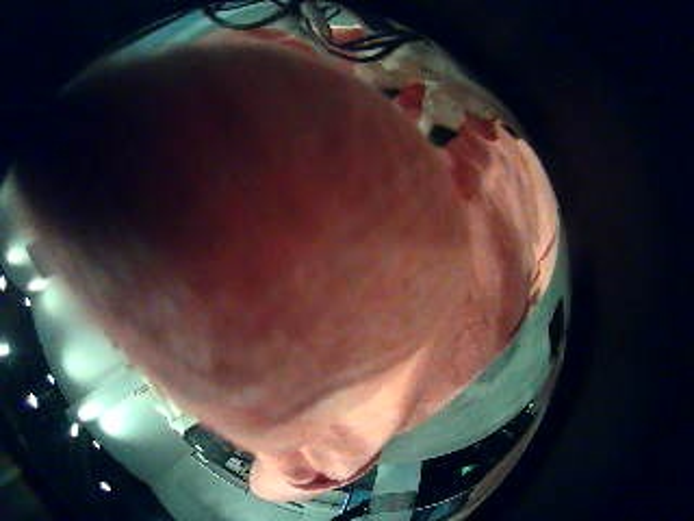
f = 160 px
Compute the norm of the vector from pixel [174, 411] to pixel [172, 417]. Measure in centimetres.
About 11.3 centimetres apart.
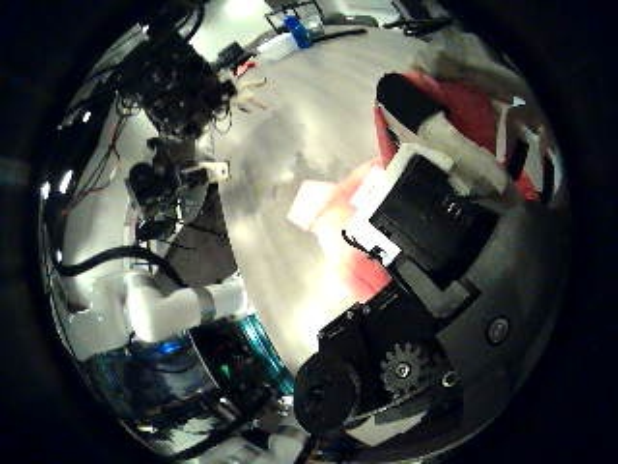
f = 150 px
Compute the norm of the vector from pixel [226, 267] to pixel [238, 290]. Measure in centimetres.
About 119.3 centimetres apart.
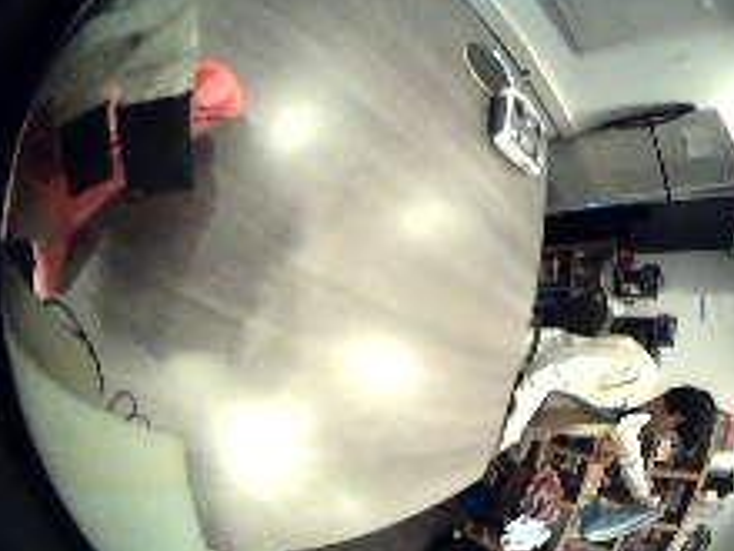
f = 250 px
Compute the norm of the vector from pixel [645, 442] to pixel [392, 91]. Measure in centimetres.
About 202.6 centimetres apart.
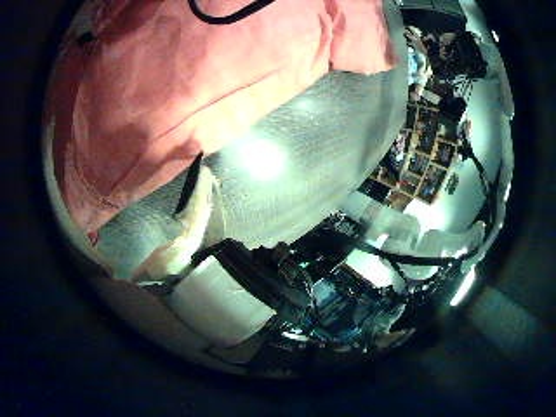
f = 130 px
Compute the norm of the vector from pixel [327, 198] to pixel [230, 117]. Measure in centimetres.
About 21.9 centimetres apart.
